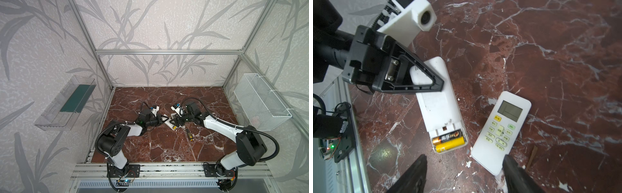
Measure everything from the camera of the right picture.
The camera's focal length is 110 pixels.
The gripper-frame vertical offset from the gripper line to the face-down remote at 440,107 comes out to 0.7 cm up.
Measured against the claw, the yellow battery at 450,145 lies left.
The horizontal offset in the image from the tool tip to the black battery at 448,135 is 1.9 cm left.
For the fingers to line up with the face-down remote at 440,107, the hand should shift 3.0 cm left.
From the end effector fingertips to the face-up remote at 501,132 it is 11.5 cm.
